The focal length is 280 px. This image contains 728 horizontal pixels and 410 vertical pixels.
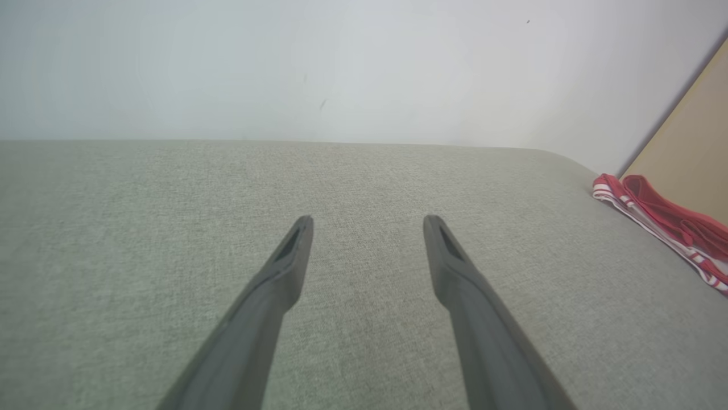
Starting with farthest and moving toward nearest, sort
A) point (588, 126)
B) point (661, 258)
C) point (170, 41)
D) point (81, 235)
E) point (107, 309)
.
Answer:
point (588, 126)
point (170, 41)
point (661, 258)
point (81, 235)
point (107, 309)

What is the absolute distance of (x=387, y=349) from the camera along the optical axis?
128mm

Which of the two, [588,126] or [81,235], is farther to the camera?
[588,126]

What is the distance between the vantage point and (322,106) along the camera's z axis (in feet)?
1.485

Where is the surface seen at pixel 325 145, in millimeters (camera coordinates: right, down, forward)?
(-46, -83, 321)

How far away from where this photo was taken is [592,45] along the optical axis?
0.609 meters

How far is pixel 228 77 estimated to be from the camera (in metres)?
0.373

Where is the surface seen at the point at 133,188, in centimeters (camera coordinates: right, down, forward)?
(-15.6, -1.9, 17.9)

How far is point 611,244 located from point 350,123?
0.404 metres

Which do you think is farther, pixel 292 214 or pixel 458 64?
pixel 458 64

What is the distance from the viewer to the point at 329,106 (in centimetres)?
45.6

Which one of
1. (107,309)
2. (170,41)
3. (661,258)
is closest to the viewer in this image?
(107,309)

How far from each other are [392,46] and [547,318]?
17.37 inches

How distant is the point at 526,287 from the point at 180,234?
0.221 m

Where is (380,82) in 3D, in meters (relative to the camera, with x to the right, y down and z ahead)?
(0.029, -0.231, 0.467)

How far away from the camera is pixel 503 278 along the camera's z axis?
0.183m

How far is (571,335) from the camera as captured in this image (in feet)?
0.522

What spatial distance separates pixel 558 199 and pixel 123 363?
0.393 meters

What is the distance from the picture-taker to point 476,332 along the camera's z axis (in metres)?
0.063

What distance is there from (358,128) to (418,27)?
0.620ft

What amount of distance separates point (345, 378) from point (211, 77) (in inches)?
16.20

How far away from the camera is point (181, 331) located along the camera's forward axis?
0.114 meters

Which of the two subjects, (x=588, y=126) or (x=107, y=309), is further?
(x=588, y=126)
